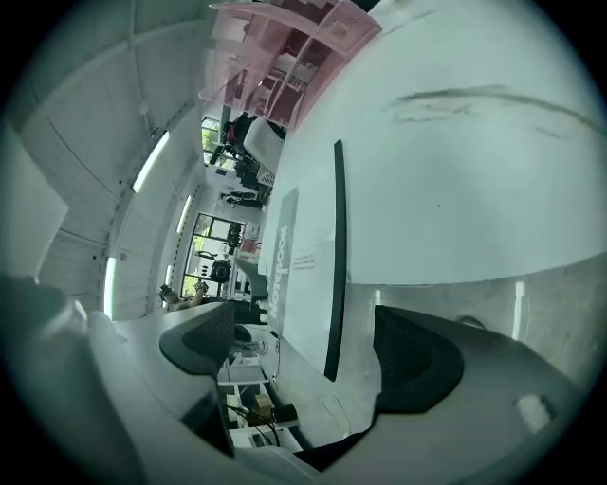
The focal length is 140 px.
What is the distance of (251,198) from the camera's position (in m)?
5.604

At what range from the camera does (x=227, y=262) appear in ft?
5.515

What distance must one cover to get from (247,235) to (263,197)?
5.114 ft

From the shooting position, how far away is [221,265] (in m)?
1.573

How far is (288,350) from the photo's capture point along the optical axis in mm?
1524

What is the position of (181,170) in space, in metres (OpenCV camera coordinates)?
(-3.473, -1.894, 3.104)

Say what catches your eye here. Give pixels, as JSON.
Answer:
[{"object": "notebook", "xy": [308, 265]}, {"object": "pink organizer", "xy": [285, 47]}]

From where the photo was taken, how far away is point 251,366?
7.358 ft

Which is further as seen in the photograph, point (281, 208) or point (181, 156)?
point (181, 156)

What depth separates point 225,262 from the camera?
164.1 cm

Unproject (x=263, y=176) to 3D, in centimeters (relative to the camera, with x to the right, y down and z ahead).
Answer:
(-28.1, -41.5, 92.5)

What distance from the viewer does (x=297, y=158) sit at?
275mm

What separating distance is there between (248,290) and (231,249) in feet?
11.904

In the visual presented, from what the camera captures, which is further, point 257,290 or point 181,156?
point 181,156

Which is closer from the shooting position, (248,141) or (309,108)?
(309,108)

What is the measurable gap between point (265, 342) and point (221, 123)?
14.884 ft

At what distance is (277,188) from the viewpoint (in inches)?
13.57

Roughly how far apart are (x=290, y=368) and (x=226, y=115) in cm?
460.3
